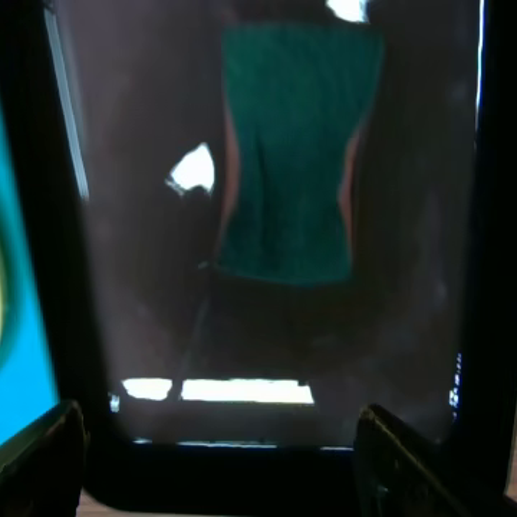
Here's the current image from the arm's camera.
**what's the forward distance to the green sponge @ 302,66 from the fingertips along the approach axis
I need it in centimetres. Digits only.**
10.2

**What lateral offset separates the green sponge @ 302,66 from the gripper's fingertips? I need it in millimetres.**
29 right

